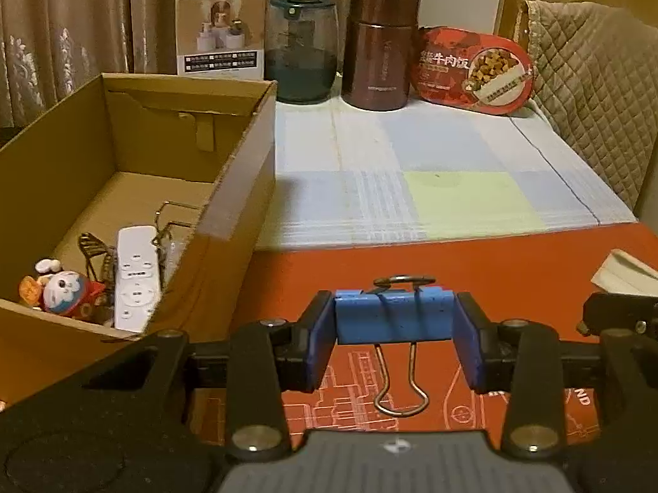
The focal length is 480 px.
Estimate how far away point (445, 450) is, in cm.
5.8
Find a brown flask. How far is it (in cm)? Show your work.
Pixel: (382, 45)
Opposite edges: (347, 42), (414, 49)
Size in the image = sqrt((414 - 347)^2 + (49 - 42)^2) = 67 px
Actual size: about 10.4 cm
Distance from the camera = focal length * actual size / size in the image = 480 * 10.4 / 67 = 74.5 cm
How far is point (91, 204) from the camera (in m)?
0.45
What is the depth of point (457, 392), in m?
0.33
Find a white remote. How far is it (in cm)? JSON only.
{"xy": [134, 270], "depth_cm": 35.6}
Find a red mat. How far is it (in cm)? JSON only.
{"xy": [473, 261], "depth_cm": 46.5}
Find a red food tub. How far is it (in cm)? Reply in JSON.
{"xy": [476, 70], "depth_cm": 75.9}
